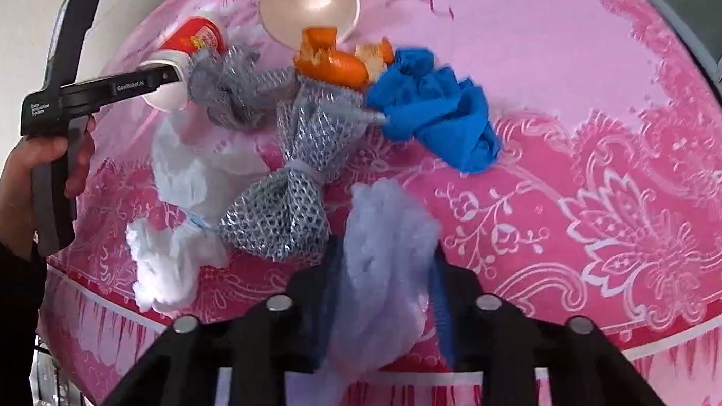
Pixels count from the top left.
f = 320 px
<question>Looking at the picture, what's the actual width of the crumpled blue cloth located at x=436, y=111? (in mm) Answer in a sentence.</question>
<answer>The breadth of the crumpled blue cloth located at x=436, y=111 is about 40 mm.</answer>
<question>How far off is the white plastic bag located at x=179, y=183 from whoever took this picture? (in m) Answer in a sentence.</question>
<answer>The camera sees the white plastic bag located at x=179, y=183 at a depth of 0.120 m.</answer>
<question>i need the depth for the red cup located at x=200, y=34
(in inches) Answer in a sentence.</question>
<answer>From where the picture was taken, the red cup located at x=200, y=34 is about 9.0 in away.</answer>
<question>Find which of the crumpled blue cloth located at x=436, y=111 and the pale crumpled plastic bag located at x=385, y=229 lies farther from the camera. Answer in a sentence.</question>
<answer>Looking at the crumpled blue cloth located at x=436, y=111 and the pale crumpled plastic bag located at x=385, y=229, the one further back is the crumpled blue cloth.</answer>
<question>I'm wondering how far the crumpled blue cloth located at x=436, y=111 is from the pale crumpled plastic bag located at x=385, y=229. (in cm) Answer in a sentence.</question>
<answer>Taking depth into account, the pale crumpled plastic bag located at x=385, y=229 and the crumpled blue cloth located at x=436, y=111 are 6.0 cm apart.</answer>
